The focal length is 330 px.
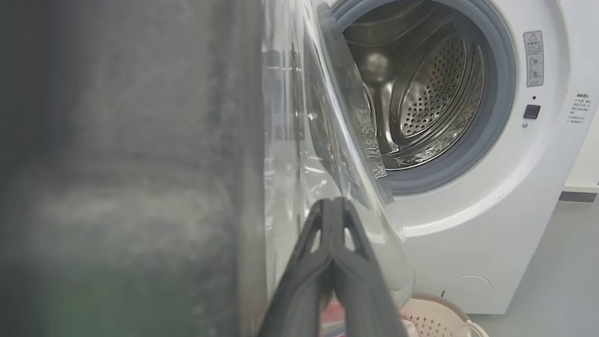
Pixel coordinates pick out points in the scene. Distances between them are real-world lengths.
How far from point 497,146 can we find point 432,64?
37.8cm

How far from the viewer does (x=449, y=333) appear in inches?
21.24

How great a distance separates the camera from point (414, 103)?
2.838 ft

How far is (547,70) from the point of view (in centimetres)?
45.2

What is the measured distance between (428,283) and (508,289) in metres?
0.18

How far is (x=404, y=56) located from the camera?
82.6 cm

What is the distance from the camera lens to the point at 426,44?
798 mm

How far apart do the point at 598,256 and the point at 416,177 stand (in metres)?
0.82

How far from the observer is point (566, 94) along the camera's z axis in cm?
44.6

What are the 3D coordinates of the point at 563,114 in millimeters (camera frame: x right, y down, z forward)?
(412, -87, 458)

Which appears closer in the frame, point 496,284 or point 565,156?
point 565,156

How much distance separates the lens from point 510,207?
53.9 cm

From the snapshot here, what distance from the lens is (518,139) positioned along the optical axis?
1.650 ft

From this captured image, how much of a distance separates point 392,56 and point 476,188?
437 millimetres

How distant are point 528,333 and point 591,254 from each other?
1.528ft

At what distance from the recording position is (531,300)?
2.385 ft

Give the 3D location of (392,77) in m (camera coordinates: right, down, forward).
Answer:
(0.244, -0.242, 0.853)

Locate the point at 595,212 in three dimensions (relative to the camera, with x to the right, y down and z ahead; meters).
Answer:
(1.137, 0.166, 1.086)

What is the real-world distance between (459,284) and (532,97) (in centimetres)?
39.2
